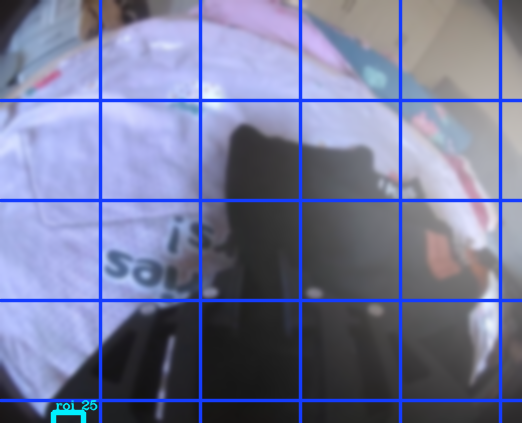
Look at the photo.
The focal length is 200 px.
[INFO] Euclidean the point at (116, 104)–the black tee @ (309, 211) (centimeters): 19
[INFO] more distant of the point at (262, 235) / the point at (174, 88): point at (174, 88)
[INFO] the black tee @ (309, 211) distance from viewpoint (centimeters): 15
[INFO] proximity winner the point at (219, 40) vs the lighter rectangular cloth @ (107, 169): lighter rectangular cloth @ (107, 169)
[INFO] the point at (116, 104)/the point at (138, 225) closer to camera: point at (138, 225)
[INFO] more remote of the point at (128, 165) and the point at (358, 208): point at (358, 208)
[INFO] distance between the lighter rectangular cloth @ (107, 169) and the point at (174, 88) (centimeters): 12
